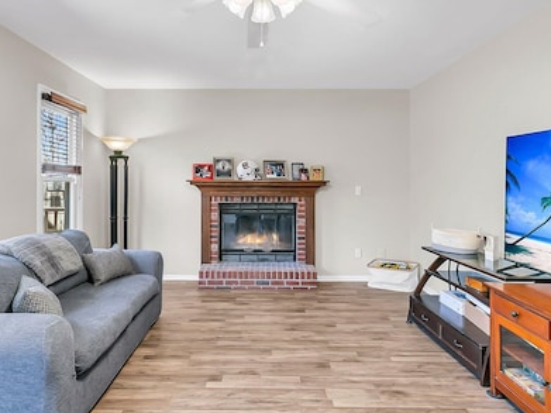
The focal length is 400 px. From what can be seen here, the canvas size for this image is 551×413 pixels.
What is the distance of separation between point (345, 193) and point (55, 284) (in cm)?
364

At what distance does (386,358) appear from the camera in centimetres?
295

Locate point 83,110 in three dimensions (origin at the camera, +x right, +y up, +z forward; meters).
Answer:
(-2.16, 1.07, 4.39)

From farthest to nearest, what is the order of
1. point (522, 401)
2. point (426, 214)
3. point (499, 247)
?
point (426, 214), point (499, 247), point (522, 401)

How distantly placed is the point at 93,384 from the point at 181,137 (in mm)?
3645

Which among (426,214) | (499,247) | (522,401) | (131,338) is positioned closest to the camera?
(522,401)

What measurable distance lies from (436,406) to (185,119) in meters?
4.21

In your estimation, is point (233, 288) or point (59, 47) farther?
point (233, 288)

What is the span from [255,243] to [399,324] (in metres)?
2.27

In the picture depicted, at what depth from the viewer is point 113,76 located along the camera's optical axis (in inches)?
179

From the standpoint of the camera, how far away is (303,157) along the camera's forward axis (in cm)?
532

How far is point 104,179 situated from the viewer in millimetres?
5179

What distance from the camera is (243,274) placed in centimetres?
495

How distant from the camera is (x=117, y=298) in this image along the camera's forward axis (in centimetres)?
277

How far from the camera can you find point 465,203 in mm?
3890

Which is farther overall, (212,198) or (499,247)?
(212,198)

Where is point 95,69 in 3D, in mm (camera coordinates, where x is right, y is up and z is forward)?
(-1974, 1484, 4273)

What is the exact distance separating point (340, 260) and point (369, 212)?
0.73 meters

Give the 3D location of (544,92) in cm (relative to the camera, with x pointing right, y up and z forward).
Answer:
(182, 78, 290)

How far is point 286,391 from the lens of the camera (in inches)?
95.9

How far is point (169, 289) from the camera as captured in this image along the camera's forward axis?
4.75 metres

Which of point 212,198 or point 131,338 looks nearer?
point 131,338

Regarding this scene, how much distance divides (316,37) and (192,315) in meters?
2.75
